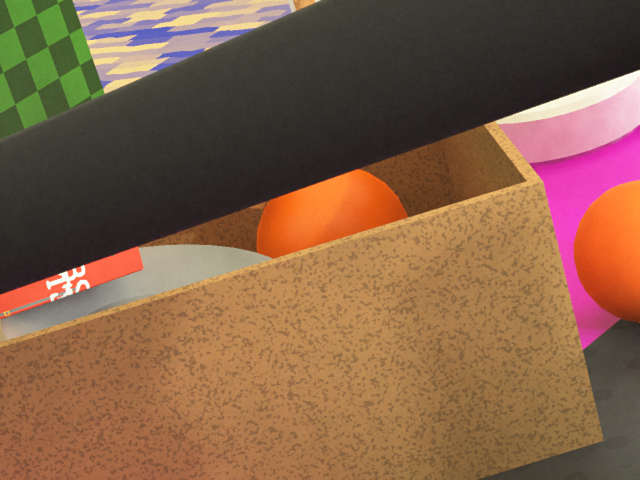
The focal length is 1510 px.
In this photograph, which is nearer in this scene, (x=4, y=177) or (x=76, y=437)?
(x=4, y=177)

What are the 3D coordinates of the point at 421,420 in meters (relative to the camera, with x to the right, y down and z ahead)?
(0.041, 0.074, 0.618)

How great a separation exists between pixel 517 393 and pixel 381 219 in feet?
0.539

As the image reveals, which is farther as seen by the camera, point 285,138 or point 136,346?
point 136,346

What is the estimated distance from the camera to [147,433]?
23.84 inches

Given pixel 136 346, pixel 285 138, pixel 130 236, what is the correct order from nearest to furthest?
pixel 285 138
pixel 130 236
pixel 136 346

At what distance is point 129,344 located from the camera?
0.591 m

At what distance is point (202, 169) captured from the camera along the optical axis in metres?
0.390

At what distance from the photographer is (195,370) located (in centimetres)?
59.8

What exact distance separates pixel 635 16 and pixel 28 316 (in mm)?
440

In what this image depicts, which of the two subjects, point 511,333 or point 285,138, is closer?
point 285,138

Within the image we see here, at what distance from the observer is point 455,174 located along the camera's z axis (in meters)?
0.830

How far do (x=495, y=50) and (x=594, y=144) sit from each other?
0.590 m

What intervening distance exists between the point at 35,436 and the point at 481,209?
198mm

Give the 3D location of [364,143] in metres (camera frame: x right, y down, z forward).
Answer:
(0.011, -0.024, 0.371)

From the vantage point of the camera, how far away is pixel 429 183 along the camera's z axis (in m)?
0.855

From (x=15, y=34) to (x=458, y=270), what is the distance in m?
0.704

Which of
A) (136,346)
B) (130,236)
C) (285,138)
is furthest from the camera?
(136,346)

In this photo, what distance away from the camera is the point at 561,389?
2.038 feet

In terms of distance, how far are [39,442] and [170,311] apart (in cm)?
7.6

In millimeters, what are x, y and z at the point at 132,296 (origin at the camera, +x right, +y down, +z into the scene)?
(-92, 28, 743)

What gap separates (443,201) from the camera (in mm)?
860

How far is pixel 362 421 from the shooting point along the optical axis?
615mm
